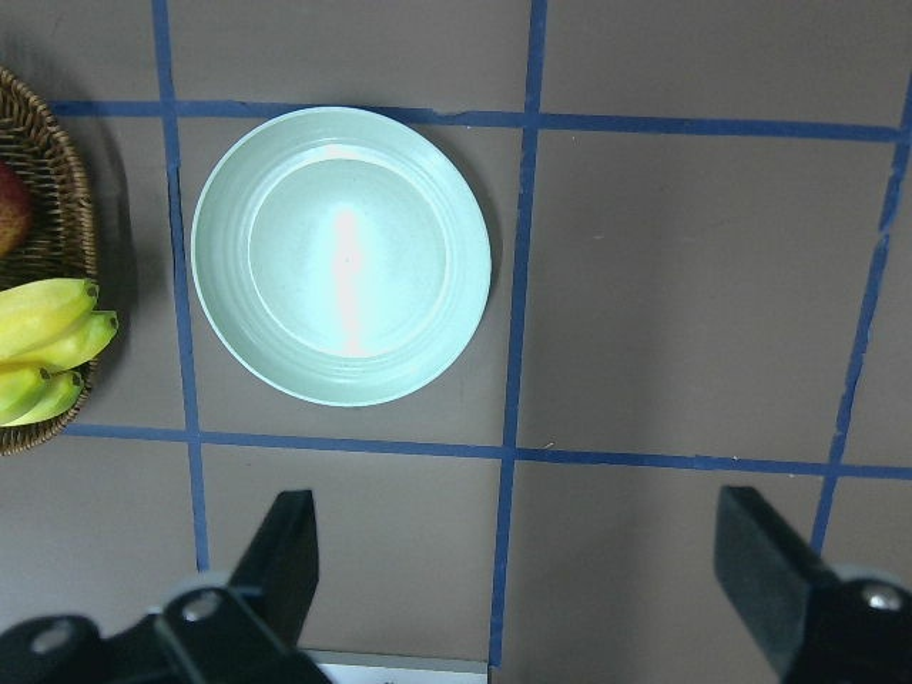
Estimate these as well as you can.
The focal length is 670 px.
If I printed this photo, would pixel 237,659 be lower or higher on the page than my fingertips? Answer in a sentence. In the photo, pixel 237,659 appears lower than the fingertips.
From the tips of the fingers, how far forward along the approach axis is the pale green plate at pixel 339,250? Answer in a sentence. In the pointing direction, the distance still to close between the jaws and the pale green plate at pixel 339,250 is 30.4 centimetres.
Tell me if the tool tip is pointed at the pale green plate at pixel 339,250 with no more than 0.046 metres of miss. No
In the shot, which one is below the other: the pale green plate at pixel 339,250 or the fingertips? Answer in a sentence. The fingertips appear below the pale green plate at pixel 339,250 in the shot.
